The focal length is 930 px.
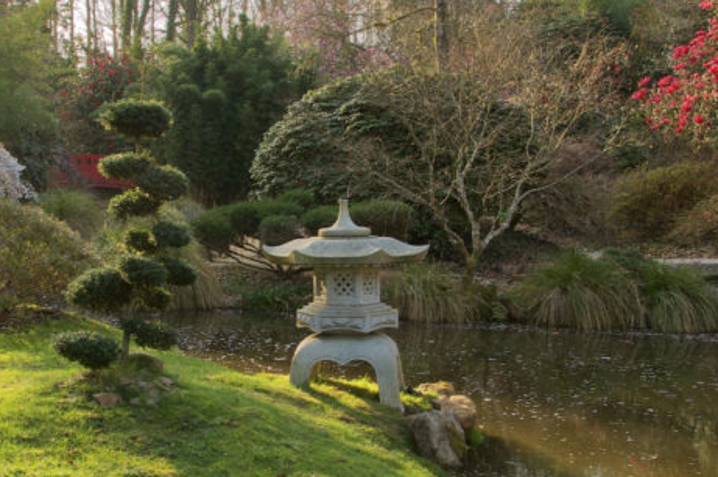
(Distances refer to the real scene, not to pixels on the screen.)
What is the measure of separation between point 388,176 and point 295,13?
7.89 m

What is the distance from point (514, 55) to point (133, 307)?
8.69 metres

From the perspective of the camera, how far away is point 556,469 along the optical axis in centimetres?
568

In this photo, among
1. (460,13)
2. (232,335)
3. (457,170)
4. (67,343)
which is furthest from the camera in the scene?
(460,13)

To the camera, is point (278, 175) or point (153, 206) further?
point (278, 175)

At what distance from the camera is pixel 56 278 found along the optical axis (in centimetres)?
736

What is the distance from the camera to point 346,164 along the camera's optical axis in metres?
13.5

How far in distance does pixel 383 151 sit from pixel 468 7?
5874 millimetres

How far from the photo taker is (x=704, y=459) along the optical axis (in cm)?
603

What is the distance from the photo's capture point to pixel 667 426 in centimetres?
675

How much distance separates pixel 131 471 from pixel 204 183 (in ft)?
39.9

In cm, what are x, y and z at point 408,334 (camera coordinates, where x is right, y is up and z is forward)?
(55, -108, 1053)

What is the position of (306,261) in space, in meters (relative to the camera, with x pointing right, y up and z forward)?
(-0.35, -0.15, 5.97)

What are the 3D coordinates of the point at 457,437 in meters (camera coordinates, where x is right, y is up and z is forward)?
(0.62, -1.26, 5.93)

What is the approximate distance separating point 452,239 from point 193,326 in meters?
3.84

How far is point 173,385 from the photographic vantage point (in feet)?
16.7

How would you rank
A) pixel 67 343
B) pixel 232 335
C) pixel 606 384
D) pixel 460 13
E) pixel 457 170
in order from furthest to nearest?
pixel 460 13 > pixel 457 170 > pixel 232 335 > pixel 606 384 > pixel 67 343

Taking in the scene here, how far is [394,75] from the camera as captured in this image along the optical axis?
45.2 feet

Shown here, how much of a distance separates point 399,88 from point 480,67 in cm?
115

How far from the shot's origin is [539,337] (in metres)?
10.5

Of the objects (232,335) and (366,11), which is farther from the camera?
(366,11)

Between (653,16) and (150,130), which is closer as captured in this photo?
(150,130)

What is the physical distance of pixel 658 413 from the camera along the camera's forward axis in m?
7.11
